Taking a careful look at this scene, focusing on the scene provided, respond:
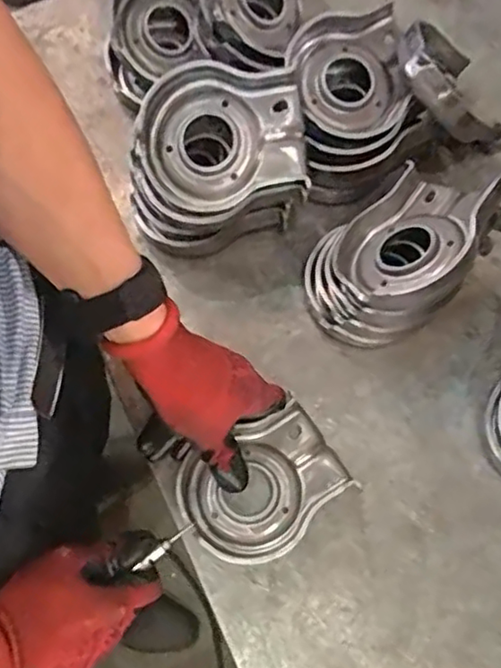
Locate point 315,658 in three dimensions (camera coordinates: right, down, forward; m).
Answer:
(0.048, 0.237, 0.427)

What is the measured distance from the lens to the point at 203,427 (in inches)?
16.27

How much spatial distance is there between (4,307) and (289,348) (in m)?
0.249

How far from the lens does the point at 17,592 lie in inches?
14.92

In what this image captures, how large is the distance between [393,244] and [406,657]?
0.312m

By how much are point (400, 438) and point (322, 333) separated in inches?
4.22

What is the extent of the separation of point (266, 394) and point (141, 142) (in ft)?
0.700

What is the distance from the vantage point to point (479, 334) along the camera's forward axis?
0.539m

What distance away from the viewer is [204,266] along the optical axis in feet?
1.814

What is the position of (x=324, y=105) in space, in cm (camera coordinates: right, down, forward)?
(5.9, -18.2, 53.8)

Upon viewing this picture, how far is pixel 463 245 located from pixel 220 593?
12.01 inches

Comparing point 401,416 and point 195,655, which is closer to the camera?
point 401,416

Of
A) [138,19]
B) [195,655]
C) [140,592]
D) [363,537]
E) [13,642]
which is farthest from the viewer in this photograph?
[195,655]

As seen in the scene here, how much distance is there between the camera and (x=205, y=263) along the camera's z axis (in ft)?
1.819

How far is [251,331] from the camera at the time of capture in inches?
20.65

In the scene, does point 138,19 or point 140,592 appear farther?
point 138,19

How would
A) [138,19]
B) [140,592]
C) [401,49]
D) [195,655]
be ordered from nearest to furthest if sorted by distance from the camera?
[140,592] < [401,49] < [138,19] < [195,655]

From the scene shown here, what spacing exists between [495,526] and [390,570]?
0.290 feet

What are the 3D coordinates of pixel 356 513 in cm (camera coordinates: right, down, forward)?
(8.2, 13.9, 47.0)

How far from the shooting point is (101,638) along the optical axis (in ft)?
1.292

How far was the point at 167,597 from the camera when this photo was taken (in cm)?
110.7

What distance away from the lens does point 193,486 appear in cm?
45.4

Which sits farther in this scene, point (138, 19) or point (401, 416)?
point (138, 19)
